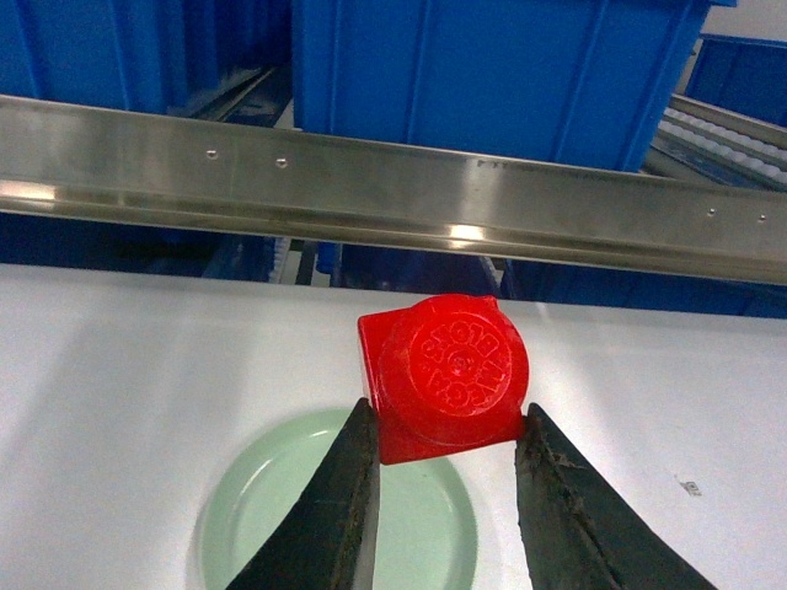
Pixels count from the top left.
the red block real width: 3 cm
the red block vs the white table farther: the white table
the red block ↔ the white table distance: 42 cm
